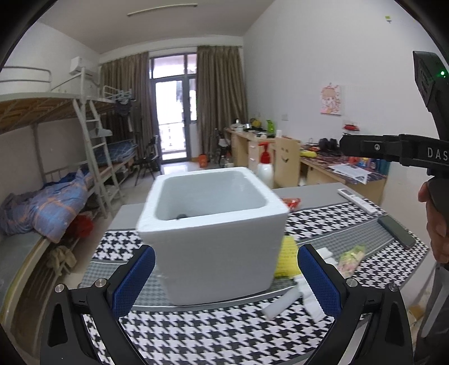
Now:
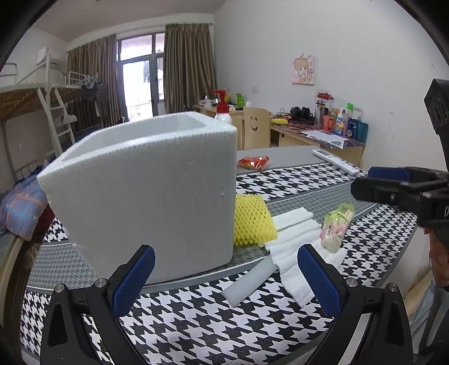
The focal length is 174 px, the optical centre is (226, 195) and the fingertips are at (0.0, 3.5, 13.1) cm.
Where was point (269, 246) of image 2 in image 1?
[297, 279]
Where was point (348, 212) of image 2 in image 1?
[360, 253]
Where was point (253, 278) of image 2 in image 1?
[284, 301]
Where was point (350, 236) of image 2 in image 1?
[359, 272]
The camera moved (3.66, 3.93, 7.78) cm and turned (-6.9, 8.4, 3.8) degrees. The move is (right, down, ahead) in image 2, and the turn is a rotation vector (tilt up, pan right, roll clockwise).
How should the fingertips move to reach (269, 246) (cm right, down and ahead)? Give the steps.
Same point in image 1: (297, 279)
Lens distortion: too large to triangulate
Depth ≈ 20.9 cm
Right of the camera ≈ 5.6 cm
Down from the camera ≈ 6.5 cm
Offset = (right, down, depth) − fingertips = (5.6, 6.5, 20.9) − (0.0, 3.5, 13.1) = (5.6, 3.0, 7.8) cm
Between the fingers? no
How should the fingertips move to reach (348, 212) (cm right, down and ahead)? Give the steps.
Same point in image 1: (360, 253)
Lens distortion: too large to triangulate
Depth ≈ 23.0 cm
Right of the camera ≈ 20.0 cm
Down from the camera ≈ 2.7 cm
Offset = (right, down, depth) − fingertips = (20.0, 2.7, 23.0) − (0.0, 3.5, 13.1) = (20.0, -0.8, 9.9) cm
Between the fingers? no
